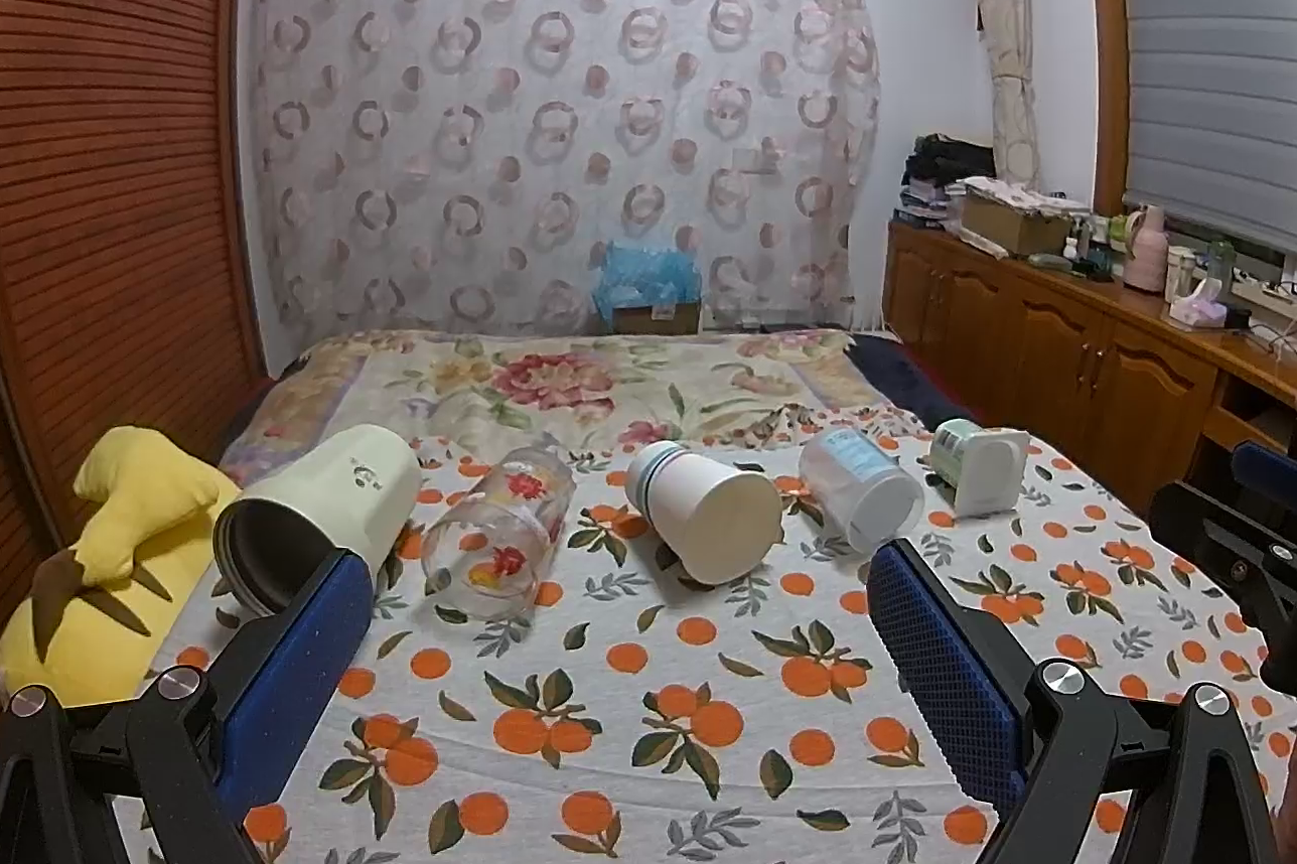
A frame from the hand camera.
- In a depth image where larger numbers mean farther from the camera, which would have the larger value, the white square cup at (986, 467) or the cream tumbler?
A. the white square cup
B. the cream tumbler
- A
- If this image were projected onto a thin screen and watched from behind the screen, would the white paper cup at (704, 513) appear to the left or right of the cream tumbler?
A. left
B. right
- A
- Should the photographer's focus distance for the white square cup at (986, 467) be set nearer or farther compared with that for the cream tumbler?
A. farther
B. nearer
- A
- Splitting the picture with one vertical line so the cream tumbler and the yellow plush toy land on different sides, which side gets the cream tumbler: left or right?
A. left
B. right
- B
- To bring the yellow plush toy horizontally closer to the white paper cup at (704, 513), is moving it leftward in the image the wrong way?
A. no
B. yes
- B
